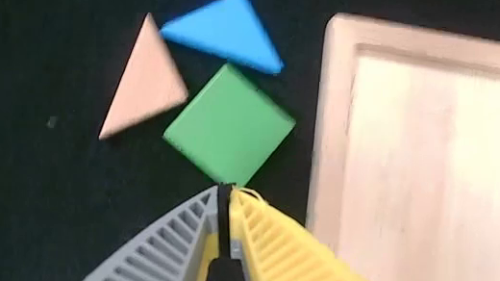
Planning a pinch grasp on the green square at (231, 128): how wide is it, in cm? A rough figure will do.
3 cm
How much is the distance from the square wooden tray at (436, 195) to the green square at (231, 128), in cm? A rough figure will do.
9 cm
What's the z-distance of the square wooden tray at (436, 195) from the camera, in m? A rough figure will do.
0.18 m
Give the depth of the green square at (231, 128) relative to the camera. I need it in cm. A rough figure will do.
16 cm
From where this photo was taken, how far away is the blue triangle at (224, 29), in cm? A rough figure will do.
16 cm
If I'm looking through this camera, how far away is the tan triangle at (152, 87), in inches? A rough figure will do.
6 in
